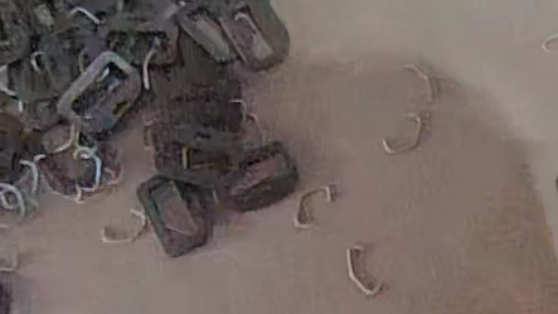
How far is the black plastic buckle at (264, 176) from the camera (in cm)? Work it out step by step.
Edges: (220, 196), (297, 168)
True span ≈ 6.0 cm
Span in the image = √((297 − 220)² + (196 − 168)²) = 82 px
Focal length ≈ 760 px
Depth = focal length × true span ÷ span in the image = 760 × 6.0 ÷ 82 = 55.6 cm
